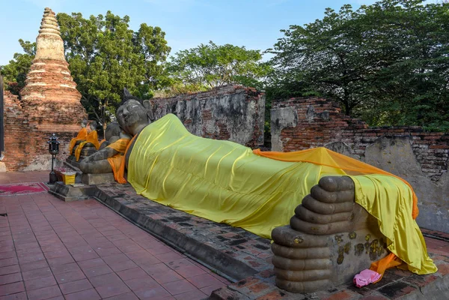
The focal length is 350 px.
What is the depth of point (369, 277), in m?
2.484
